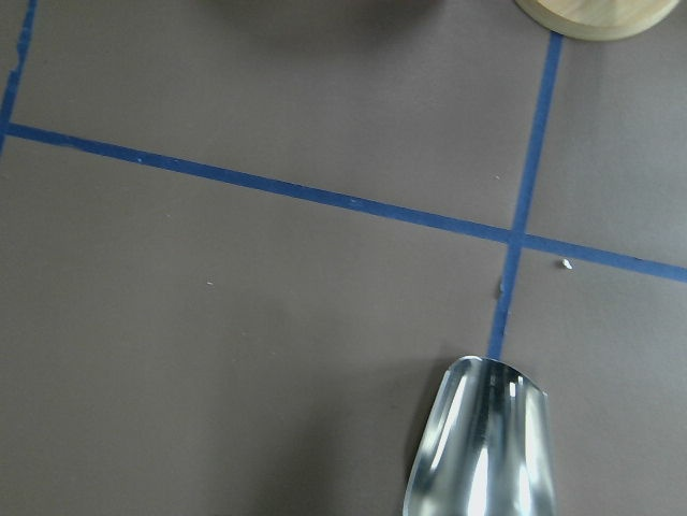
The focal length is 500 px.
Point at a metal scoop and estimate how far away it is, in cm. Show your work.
Pixel: (483, 461)
Opposite edges: (423, 436), (549, 436)
Size in pixels = 549 − 423 = 126 px
Real size ≈ 9.1 cm
Depth = focal length × real size / size in pixels = 500 × 9.1 / 126 = 36.1 cm
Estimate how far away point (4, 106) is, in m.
0.383
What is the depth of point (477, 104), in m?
0.376
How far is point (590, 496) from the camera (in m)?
0.355
